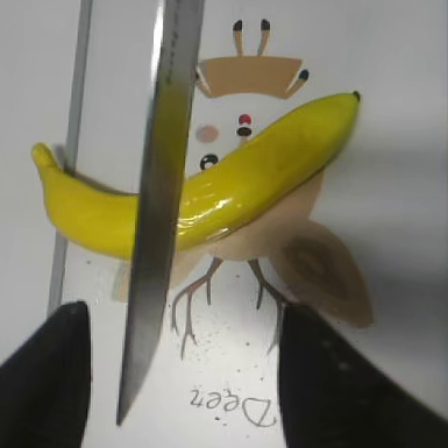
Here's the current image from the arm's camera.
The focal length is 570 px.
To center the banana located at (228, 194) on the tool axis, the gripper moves 2.4 centimetres right and 2.6 centimetres down.
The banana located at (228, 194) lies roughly 16.5 centimetres from the fingertips.
